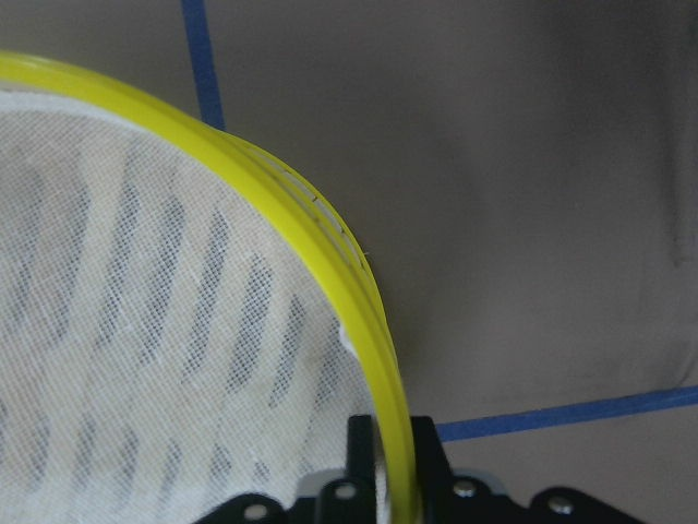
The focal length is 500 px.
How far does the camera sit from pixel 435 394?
0.248 metres

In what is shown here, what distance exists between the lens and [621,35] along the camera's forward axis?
223 mm

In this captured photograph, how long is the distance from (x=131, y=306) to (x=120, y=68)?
0.123 metres

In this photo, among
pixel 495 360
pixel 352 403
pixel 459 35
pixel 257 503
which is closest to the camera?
pixel 257 503

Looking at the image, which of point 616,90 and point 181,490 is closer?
point 181,490

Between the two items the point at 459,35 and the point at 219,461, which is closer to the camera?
the point at 219,461

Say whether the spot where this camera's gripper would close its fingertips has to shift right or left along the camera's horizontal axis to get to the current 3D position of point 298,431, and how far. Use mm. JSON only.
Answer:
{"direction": "left", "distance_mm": 29}

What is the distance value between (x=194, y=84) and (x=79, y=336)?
12.2cm

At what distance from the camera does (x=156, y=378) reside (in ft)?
0.525

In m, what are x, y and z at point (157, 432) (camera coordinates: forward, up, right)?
(0.162, -0.056, -0.064)

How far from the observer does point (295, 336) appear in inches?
6.16

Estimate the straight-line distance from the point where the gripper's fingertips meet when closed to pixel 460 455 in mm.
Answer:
110

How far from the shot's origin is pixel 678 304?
24.2cm

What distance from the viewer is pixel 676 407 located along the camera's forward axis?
0.251m

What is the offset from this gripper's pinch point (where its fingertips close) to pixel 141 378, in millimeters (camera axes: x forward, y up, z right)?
(1, 22, -79)

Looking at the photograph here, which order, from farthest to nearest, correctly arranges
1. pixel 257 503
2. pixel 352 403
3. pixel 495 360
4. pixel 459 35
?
1. pixel 495 360
2. pixel 459 35
3. pixel 352 403
4. pixel 257 503

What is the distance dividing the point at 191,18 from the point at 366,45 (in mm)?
78

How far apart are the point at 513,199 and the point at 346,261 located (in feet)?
0.442

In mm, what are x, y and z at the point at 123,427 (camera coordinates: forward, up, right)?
(162, -54, -75)

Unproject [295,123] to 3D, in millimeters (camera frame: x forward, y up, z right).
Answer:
(227, 61, -27)

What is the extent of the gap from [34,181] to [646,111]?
245 millimetres

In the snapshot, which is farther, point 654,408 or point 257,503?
point 654,408

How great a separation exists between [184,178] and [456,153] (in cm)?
12.8

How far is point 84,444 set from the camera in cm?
16.3

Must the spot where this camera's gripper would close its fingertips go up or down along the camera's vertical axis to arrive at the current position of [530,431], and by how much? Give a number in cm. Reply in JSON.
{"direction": "down", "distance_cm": 2.6}

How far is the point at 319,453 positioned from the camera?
15.8 centimetres

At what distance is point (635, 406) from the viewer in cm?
25.0
